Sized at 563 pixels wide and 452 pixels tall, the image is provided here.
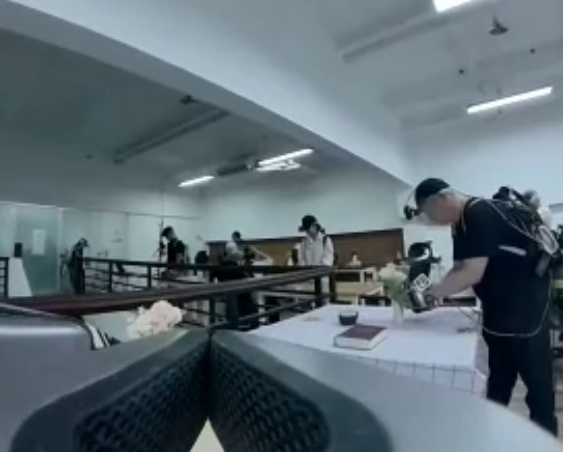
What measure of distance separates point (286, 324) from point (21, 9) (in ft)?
6.465

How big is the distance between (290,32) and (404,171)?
3266 millimetres

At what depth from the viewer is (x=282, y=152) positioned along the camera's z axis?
19.103ft

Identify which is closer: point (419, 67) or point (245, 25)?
point (245, 25)

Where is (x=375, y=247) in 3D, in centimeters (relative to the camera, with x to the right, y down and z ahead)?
(172.8, 41.1, 583.0)

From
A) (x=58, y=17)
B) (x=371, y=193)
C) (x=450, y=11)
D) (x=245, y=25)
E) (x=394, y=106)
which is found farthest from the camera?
(x=371, y=193)

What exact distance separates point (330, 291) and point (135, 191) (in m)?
4.526

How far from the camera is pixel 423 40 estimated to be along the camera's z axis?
3299 millimetres

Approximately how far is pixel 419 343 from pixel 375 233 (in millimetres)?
4728

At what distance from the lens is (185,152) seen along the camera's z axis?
18.943 ft

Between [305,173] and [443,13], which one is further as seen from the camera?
[305,173]

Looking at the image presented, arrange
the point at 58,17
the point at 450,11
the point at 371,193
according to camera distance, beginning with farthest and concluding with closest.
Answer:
the point at 371,193, the point at 450,11, the point at 58,17

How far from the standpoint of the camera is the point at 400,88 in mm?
4391

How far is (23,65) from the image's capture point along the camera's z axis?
248.9 cm

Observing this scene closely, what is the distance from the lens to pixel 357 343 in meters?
1.276

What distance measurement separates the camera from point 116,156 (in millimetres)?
5446

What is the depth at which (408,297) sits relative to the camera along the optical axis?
5.165 ft

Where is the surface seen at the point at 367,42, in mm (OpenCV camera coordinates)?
(1054, -2039, 3229)

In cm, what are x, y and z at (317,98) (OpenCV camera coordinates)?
(36.3, -116.4, 277.5)

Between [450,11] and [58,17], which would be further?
[450,11]

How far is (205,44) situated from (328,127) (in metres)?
1.528

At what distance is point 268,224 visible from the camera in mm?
6262

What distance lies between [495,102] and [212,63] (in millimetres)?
4111
